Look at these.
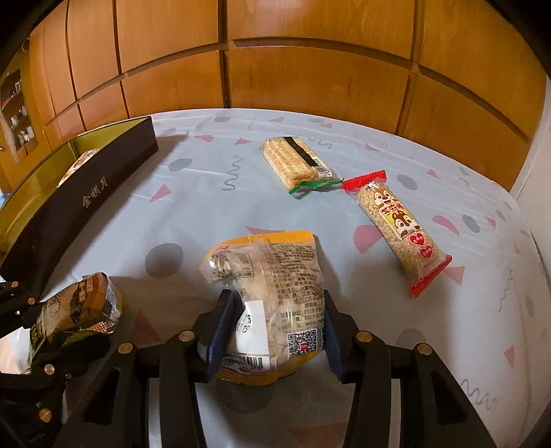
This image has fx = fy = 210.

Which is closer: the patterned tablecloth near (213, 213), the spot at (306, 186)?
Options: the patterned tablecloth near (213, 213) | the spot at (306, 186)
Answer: the patterned tablecloth near (213, 213)
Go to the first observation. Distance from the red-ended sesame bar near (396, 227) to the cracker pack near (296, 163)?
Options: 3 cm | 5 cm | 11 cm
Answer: 11 cm
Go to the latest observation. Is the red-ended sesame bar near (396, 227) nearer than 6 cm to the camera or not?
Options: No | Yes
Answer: No
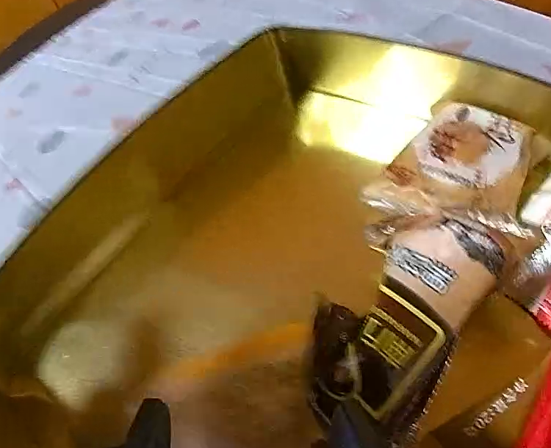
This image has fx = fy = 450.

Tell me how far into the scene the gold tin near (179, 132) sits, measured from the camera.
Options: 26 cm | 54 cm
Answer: 26 cm
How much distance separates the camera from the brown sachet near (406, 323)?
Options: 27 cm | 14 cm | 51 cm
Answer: 14 cm
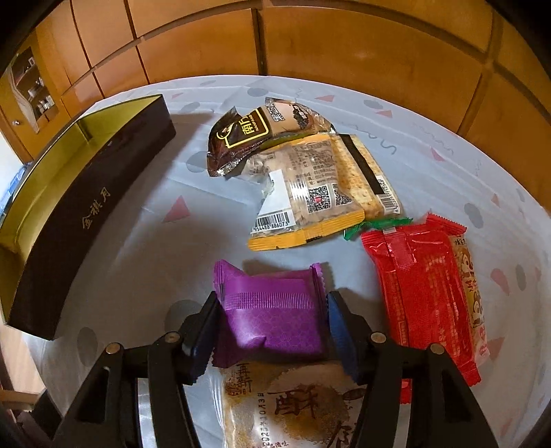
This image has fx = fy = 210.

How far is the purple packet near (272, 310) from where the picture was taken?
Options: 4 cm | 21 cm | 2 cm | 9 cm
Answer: 9 cm
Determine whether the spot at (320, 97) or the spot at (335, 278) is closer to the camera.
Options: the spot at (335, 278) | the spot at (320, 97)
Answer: the spot at (335, 278)
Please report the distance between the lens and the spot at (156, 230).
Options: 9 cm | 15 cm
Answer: 15 cm
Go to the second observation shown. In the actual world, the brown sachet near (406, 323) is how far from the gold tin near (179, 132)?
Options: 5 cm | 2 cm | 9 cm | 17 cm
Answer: 17 cm
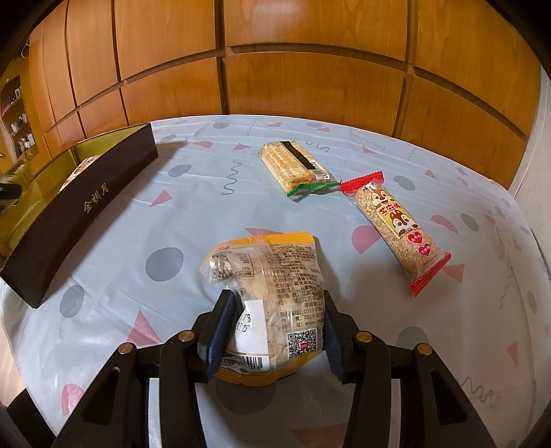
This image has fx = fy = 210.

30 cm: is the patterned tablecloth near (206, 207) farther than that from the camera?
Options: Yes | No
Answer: No
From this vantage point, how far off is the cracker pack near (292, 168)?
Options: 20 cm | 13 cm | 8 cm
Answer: 20 cm
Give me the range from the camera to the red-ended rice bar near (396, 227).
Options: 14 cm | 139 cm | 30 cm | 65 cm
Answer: 14 cm
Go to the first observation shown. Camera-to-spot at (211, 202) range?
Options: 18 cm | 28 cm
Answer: 18 cm
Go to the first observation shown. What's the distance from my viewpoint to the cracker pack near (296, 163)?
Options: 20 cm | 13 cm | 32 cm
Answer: 20 cm
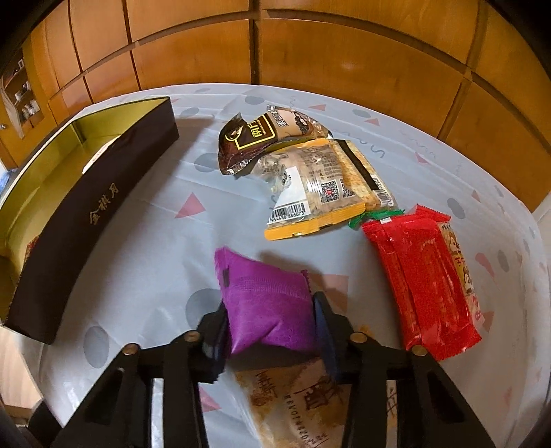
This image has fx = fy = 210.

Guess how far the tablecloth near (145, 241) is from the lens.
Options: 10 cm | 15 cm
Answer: 15 cm
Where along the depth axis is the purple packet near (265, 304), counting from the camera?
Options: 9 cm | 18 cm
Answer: 9 cm
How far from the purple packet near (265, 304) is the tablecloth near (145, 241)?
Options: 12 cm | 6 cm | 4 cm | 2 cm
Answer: 12 cm
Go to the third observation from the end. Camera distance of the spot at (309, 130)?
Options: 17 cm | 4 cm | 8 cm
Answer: 17 cm
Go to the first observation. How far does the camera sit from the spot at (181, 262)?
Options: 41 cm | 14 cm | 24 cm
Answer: 14 cm
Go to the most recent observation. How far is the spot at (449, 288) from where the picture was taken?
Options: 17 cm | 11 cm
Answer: 11 cm
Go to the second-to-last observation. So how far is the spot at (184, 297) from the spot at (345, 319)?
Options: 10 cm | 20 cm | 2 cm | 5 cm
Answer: 10 cm
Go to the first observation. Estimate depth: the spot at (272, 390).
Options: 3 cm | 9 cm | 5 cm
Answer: 9 cm
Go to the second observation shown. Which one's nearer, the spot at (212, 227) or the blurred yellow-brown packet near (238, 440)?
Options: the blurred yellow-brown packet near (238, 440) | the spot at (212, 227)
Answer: the blurred yellow-brown packet near (238, 440)
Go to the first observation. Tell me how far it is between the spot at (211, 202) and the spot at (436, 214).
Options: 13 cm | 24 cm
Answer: 24 cm
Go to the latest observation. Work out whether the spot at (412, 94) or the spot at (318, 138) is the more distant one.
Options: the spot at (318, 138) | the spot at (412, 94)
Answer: the spot at (412, 94)
